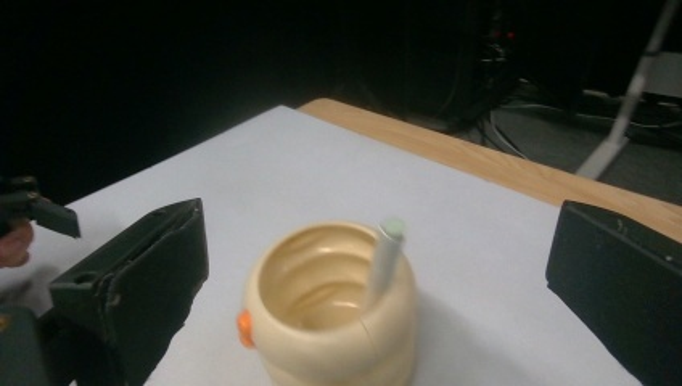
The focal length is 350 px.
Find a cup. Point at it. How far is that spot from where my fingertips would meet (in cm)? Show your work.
Where the fingertips would meet: pixel (368, 213), depth ≈ 11.2 cm
Cup: pixel (325, 341), depth ≈ 17.1 cm
Forward = object depth - fingertip depth = 17.1 - 11.2 = 5.9 cm
Right of the fingertips ≈ -1.6 cm
Down from the fingertips ≈ 6.7 cm
Total distance = sqrt(forward^2 + right^2 + down^2) = sqrt(5.9^2 + (-1.6)^2 + 6.7^2) = 9.1 cm
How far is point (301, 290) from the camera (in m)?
0.25
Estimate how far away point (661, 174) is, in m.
1.36
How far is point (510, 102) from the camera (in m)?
2.00
